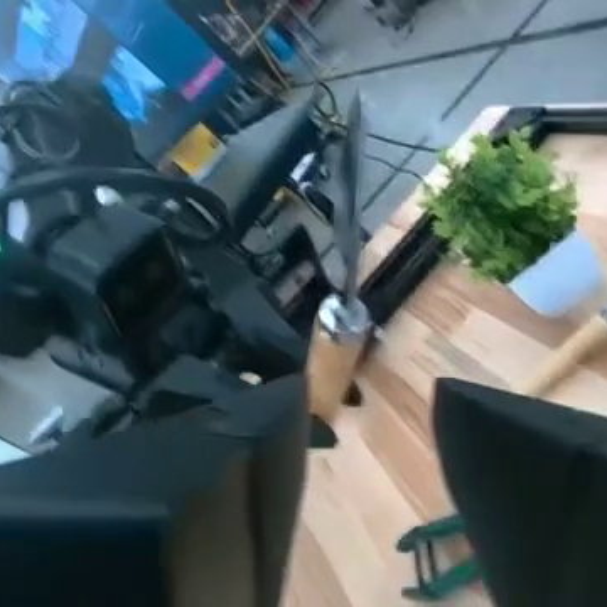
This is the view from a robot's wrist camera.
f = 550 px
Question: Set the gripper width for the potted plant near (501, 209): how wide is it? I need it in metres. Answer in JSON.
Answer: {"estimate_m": 0.093}

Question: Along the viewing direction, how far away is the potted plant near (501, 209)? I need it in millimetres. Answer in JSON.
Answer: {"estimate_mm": 395}

